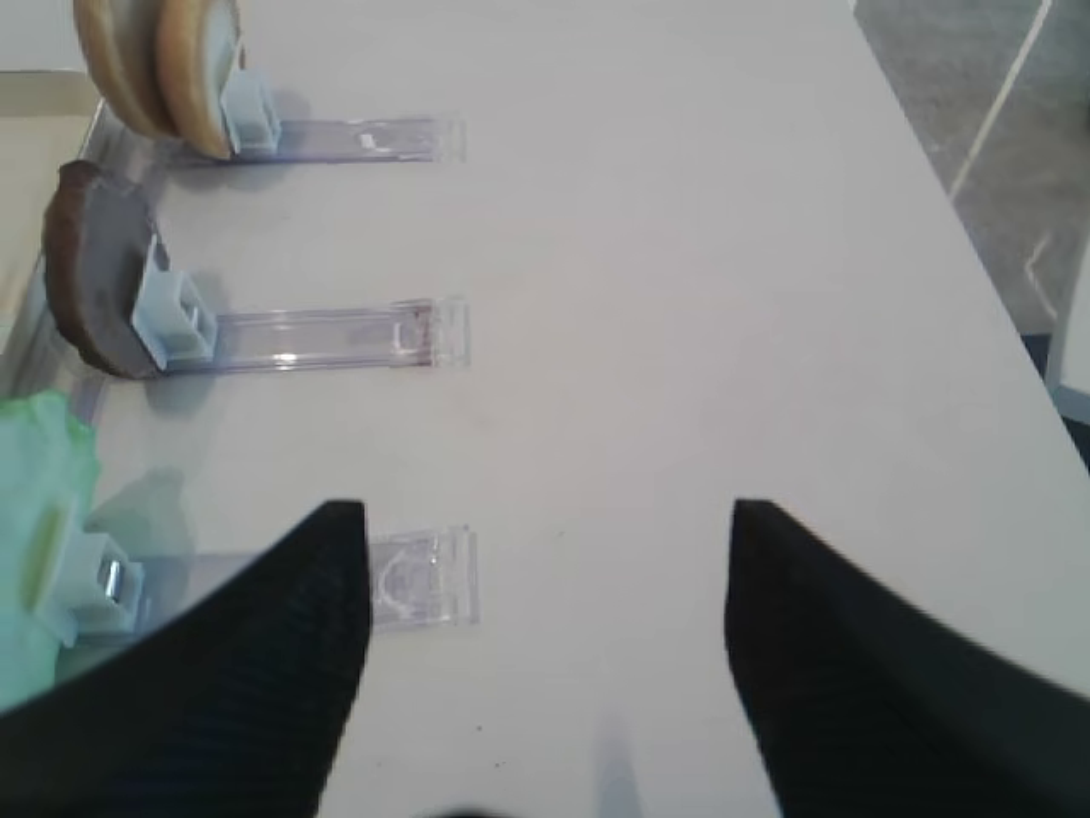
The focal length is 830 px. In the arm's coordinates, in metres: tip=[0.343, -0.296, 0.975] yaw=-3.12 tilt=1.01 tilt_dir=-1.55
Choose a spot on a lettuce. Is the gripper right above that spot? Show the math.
Lettuce: pixel (34, 495)
Where the gripper would land: (540, 805)
Offset right in the picture ≈ -0.170 m
Offset up in the picture ≈ 0.085 m
Picture right, in the arm's axes = (cos(yaw), sin(yaw)) = (cos(-3.12), sin(-3.12)) = (-1.000, -0.022)
Picture up, in the arm's axes = (-sin(yaw), cos(yaw)) = (0.022, -1.000)
Move = offset right * picture right + offset up * picture up = -0.170 * (-1.000, -0.022) + 0.085 * (0.022, -1.000) = (0.172, -0.081) m
New position = tip + move = (0.343, -0.296) + (0.172, -0.081) = (0.515, -0.377) m
Distance to move = sqrt(0.172^2 + (-0.081)^2) = 0.190 m
Lined up (within 0.02 m)? 0.190 >= 0.02, so no
